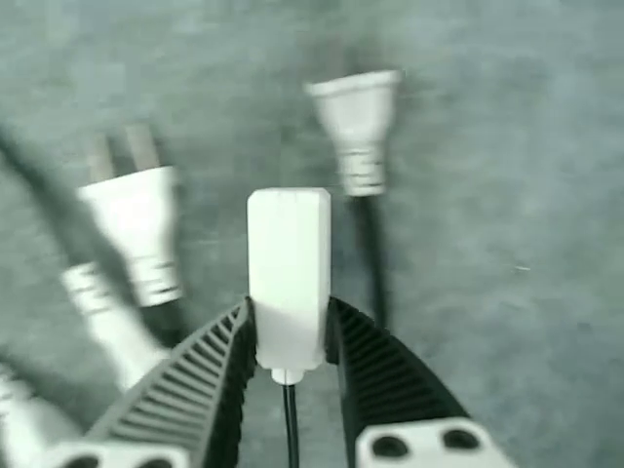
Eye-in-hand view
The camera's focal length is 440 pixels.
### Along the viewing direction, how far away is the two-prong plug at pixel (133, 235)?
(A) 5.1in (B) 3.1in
(A) 5.1in

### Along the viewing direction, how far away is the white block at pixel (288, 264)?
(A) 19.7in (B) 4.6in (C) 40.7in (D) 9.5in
(B) 4.6in

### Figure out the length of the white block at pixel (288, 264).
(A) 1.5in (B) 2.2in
(B) 2.2in

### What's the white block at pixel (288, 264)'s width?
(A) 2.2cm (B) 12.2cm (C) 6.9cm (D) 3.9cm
(A) 2.2cm

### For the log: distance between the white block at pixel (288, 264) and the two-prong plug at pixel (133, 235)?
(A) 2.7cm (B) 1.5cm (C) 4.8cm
(C) 4.8cm

